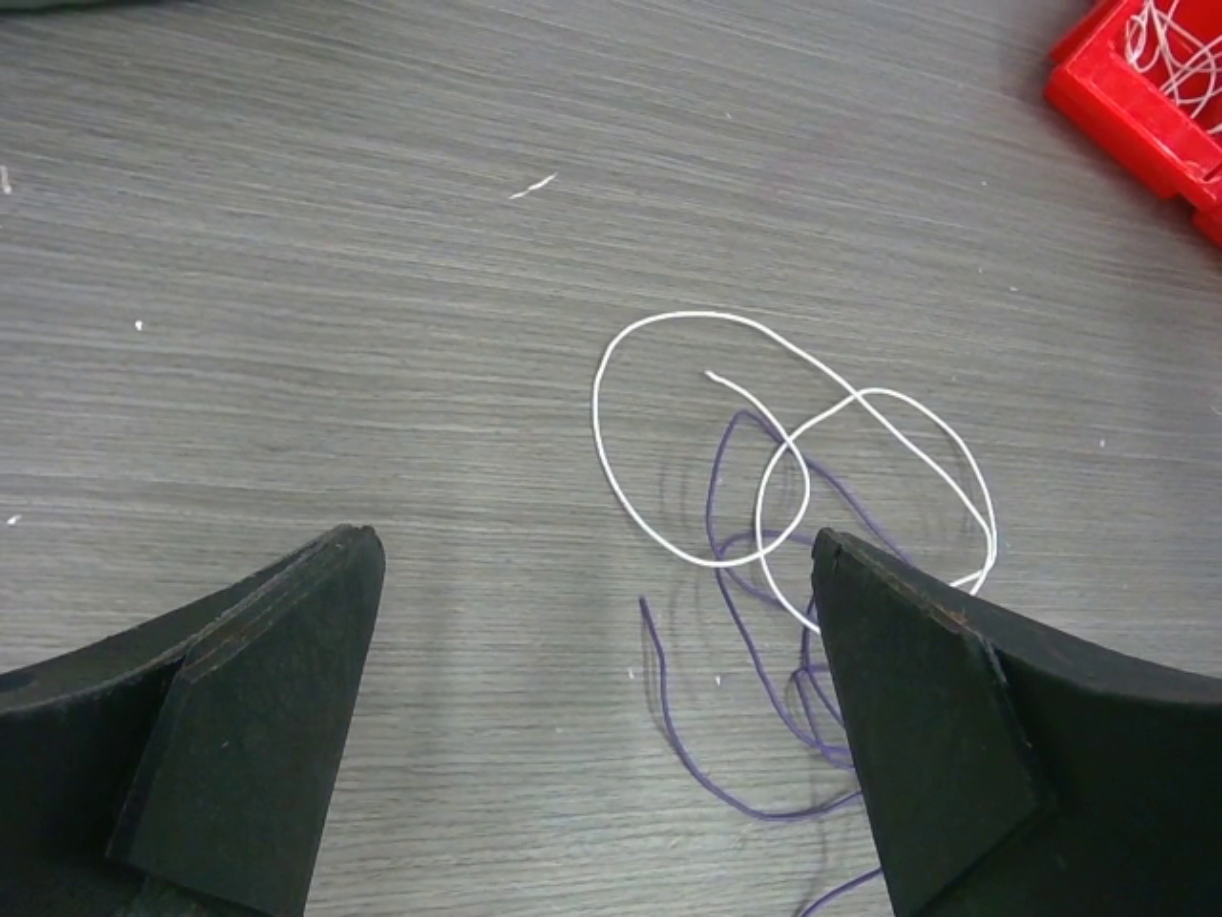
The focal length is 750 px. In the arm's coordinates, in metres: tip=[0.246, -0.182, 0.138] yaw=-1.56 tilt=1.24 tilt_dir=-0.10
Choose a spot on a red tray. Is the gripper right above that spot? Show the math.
Red tray: pixel (1117, 104)
Spot straight below the gripper: (486, 629)
Gap right in the picture ≈ 0.322 m
Gap up in the picture ≈ 0.288 m
Picture right, in the arm's axes = (cos(yaw), sin(yaw)) = (cos(-1.56), sin(-1.56)) = (0.011, -1.000)
Picture up, in the arm's axes = (-sin(yaw), cos(yaw)) = (1.000, 0.011)
Move = gap right * picture right + gap up * picture up = 0.322 * (0.011, -1.000) + 0.288 * (1.000, 0.011) = (0.292, -0.319) m
Target = tip + move = (0.246, -0.182) + (0.292, -0.319) = (0.538, -0.501) m
Distance to move = sqrt(0.292^2 + (-0.319)^2) = 0.432 m
Lined up (within 0.02 m)? 0.432 >= 0.02, so no
